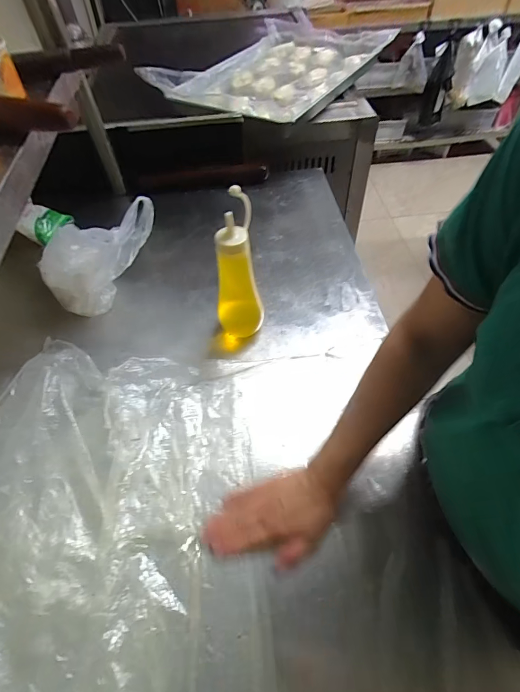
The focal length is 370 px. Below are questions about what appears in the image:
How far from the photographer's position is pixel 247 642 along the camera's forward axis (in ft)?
1.33

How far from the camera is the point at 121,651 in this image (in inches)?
15.05

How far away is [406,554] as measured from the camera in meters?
0.45

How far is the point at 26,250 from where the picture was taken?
91.0cm

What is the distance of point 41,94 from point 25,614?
2.598 ft

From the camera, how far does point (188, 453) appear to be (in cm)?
51.7

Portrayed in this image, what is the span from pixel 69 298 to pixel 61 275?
0.06 metres

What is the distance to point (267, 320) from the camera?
0.68 m

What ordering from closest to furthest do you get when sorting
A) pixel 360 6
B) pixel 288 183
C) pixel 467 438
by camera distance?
pixel 467 438
pixel 288 183
pixel 360 6

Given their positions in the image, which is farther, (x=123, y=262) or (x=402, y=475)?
(x=123, y=262)

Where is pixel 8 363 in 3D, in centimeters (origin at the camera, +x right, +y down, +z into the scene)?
(-46.3, 3.3, 67.5)

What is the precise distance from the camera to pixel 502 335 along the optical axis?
23.0cm

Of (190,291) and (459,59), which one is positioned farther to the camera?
(459,59)

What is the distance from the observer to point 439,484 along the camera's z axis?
349 millimetres

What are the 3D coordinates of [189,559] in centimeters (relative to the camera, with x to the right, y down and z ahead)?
(-8.5, 25.9, 44.4)

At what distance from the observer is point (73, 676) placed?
36.3 cm

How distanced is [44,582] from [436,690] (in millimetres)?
435

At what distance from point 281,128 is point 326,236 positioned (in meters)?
0.31

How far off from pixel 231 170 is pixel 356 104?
42.1cm

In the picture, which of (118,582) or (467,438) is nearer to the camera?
(467,438)

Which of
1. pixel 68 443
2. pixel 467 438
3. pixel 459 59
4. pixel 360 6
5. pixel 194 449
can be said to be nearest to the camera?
pixel 467 438

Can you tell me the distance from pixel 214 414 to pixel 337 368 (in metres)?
0.22

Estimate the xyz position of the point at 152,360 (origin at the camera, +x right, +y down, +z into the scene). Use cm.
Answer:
(-16.6, 2.3, 56.7)
